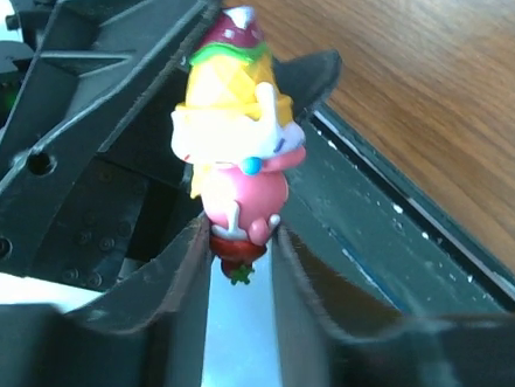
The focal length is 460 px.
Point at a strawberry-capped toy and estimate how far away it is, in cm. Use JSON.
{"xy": [237, 132], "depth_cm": 12.1}
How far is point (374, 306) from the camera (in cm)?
7.6
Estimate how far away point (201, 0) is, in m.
0.128
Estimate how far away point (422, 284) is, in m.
0.288
